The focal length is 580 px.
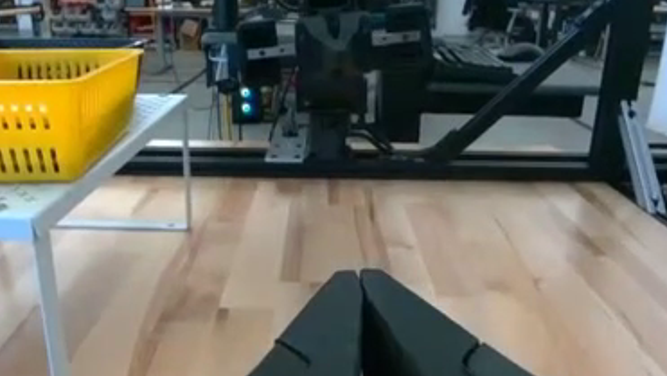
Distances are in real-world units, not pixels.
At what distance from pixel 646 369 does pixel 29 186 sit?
0.402 meters

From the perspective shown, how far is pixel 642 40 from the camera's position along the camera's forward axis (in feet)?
2.320

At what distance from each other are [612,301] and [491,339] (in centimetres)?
12.6

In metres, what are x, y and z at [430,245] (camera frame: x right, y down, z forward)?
(0.094, 0.056, 0.576)

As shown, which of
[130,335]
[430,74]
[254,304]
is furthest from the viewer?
[430,74]

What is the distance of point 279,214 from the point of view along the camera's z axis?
64.3cm

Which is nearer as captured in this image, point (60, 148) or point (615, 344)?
point (60, 148)

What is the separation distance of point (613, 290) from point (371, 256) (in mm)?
208

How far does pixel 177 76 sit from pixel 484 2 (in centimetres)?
203.1

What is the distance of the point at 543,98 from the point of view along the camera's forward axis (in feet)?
3.416

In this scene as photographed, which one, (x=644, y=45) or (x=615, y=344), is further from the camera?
(x=644, y=45)

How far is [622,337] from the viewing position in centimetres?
43.3

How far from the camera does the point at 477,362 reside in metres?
0.071

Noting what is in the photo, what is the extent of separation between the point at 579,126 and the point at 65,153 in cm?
88.4

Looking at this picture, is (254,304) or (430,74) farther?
(430,74)

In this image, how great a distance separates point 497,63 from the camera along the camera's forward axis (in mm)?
1138

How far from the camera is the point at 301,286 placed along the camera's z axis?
0.490 meters

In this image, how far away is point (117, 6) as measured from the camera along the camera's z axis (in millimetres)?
3825

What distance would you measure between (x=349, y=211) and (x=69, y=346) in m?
0.337

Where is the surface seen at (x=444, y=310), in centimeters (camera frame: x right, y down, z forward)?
(8.7, 9.6, 46.2)

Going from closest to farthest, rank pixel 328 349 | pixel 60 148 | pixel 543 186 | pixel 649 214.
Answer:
pixel 328 349 → pixel 60 148 → pixel 649 214 → pixel 543 186

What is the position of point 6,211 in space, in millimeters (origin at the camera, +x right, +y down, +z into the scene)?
(-157, 11, 271)

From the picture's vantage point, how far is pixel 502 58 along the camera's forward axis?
1.358 metres
